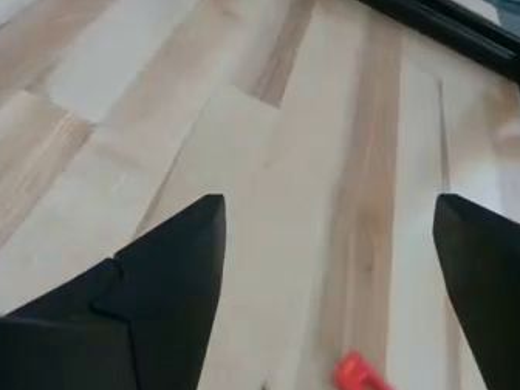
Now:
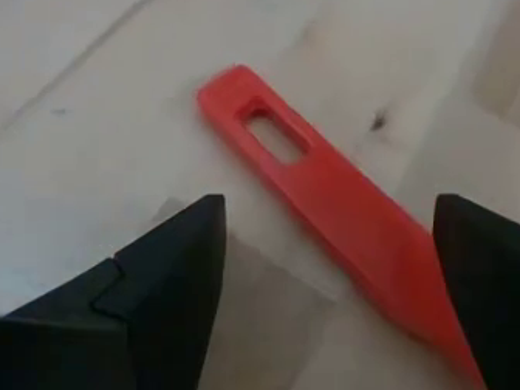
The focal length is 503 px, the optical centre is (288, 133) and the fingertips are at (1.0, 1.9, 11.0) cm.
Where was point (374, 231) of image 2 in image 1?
out of view
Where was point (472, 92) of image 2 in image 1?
[315, 351]
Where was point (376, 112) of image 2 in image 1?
[261, 383]
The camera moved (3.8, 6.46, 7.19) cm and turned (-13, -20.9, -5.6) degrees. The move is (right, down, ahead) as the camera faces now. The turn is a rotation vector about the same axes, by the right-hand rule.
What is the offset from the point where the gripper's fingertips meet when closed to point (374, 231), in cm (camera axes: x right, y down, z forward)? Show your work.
Same point in image 1: out of view, so can't triangulate
Depth ≈ 12.0 cm
Right of the camera = (x - centre x) · depth / focal length = (374 - 288) · 12.0 / 503 = 2.1 cm
Down from the camera = (y - centre y) · depth / focal length = (231 - 133) · 12.0 / 503 = 2.3 cm
Offset = (right, down, depth) - fingertips = (2.1, 2.3, 12.0) - (1.0, 1.9, 11.0) = (1.1, 0.4, 1.0) cm
Between the fingers? maybe
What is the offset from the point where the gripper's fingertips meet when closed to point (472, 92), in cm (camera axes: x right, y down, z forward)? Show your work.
Same point in image 1: (315, 351)
Lens distortion: small
Without the rotation = (315, 351) rotated by (13, 20.9, 5.6) degrees = (486, 247)
Shift in y = 247 - 92 = 155 px
Pixels from centre = 247 - 133 = 114 px
Depth = (focal length · move down - pixels from centre · move ahead) / shift = (503 · 6.46 - 114 · 7.19) / 155 = (3249.38 - 819.66) / 155 = 2429.72 / 155 = 15.7 cm
Right of the camera = (x - centre x) · depth / focal length = (472 - 288) · 15.7 / 503 = 5.7 cm
Down from the camera = (y - centre y) · depth / focal length = (92 - 133) · 15.7 / 503 = -1.3 cm
Offset = (right, down, depth) - fingertips = (5.7, -1.3, 15.7) - (1.0, 1.9, 11.0) = (4.7, -3.2, 4.7) cm
Between the fingers? no
